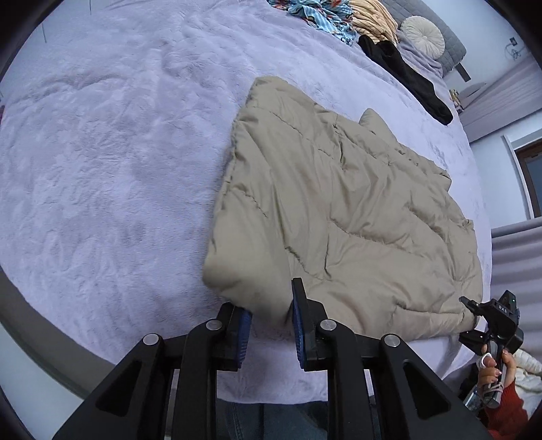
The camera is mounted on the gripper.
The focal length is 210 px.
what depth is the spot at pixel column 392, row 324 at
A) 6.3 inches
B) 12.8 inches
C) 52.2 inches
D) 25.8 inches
A) 6.3 inches
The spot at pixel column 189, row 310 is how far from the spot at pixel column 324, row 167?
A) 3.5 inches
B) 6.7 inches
B) 6.7 inches
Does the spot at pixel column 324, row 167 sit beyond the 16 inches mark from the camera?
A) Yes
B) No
B) No
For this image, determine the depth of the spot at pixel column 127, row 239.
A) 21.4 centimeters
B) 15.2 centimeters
B) 15.2 centimeters
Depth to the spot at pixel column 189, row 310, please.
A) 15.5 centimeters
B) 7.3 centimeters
A) 15.5 centimeters
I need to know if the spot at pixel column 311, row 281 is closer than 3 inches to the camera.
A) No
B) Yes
A) No
